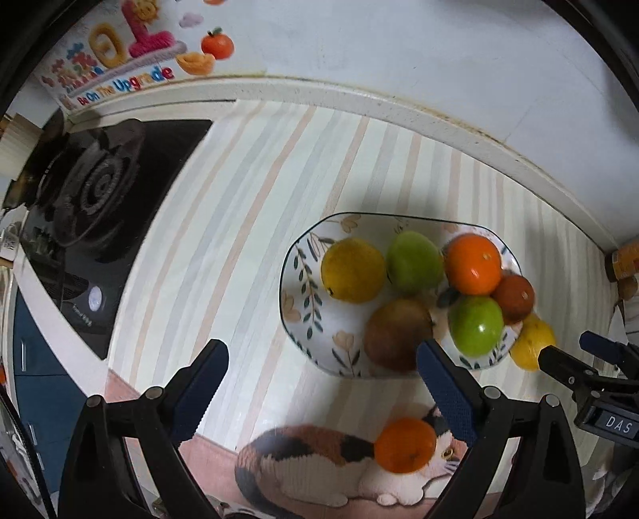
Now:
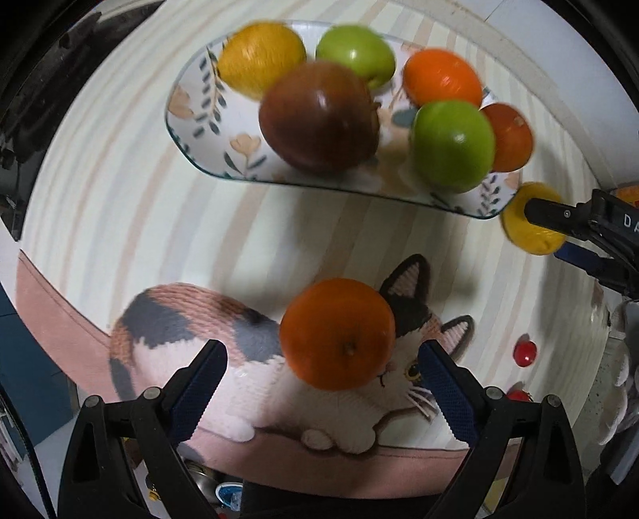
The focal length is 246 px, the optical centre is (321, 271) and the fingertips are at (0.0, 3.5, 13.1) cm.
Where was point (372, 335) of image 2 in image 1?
[425, 448]
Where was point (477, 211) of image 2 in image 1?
[488, 362]
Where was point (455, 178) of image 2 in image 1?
[476, 351]
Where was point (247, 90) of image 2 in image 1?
[339, 296]
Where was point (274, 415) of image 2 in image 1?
[362, 489]
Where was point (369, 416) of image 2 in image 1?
[420, 482]
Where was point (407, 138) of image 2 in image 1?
[447, 319]
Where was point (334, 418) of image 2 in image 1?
[398, 486]
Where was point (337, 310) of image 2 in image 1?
[408, 439]
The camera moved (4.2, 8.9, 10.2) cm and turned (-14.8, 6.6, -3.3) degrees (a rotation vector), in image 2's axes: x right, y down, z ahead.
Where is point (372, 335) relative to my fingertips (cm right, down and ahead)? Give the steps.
Same point in image 1: (425, 448)
Lens distortion: too large to triangulate
Estimated depth: about 11.3 cm
Right of the camera: about 2.4 cm
Down from the camera: about 3.1 cm
Offset = (right, down, depth) - fingertips = (2.4, 3.1, 11.3) - (0.0, 3.5, 13.1) = (2.4, -0.4, -1.8) cm
Would closing now pinch that exact spot? maybe
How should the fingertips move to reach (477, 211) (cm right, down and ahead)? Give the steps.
Same point in image 1: (488, 362)
Lens distortion: too large to triangulate
Estimated depth: about 13.9 cm
Right of the camera: about 10.6 cm
Down from the camera: about -4.0 cm
Offset = (right, down, depth) - fingertips = (10.6, -4.0, 13.9) - (0.0, 3.5, 13.1) = (10.6, -7.5, 0.8) cm
Would closing now pinch that exact spot? no
